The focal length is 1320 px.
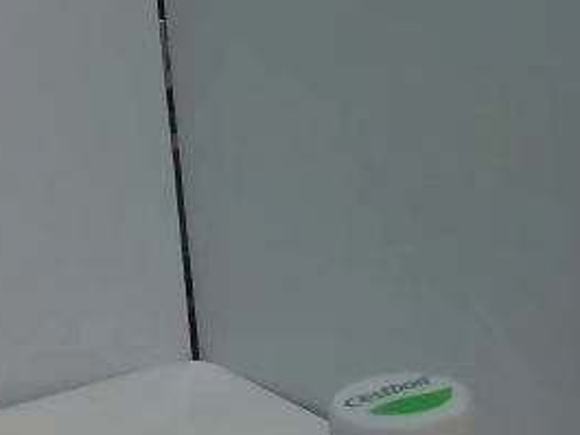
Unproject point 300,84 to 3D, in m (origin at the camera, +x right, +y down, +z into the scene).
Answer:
(0.006, -0.073, 0.726)

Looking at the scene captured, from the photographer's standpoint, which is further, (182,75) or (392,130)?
(182,75)

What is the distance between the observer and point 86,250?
850 millimetres

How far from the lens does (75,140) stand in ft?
2.737

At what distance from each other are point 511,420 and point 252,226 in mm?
234

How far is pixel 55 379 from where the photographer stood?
0.855 m

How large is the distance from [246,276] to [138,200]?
0.094m

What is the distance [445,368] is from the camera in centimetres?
66.1

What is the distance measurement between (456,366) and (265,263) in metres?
0.179

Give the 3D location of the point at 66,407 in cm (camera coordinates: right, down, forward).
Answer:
(-13.5, 11.4, 82.6)

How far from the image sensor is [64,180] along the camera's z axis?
836 mm

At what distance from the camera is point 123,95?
0.843 m

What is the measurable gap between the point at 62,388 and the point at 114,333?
4.6 cm

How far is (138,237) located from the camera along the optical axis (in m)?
0.864

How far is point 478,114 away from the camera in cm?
60.0

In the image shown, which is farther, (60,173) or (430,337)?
(60,173)

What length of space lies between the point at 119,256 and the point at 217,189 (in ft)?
0.269

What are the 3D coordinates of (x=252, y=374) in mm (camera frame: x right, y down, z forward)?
(-23, 97, 838)

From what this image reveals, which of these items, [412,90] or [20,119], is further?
[20,119]

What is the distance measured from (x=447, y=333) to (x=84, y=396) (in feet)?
0.931

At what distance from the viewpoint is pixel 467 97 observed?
0.605m
